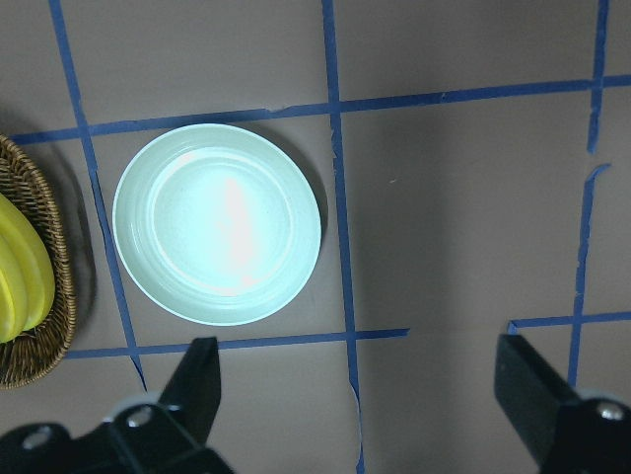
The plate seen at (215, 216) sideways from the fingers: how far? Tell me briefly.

It's 12.4cm to the left.

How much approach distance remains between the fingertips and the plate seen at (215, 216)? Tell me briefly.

The plate seen at (215, 216): 29.6cm.

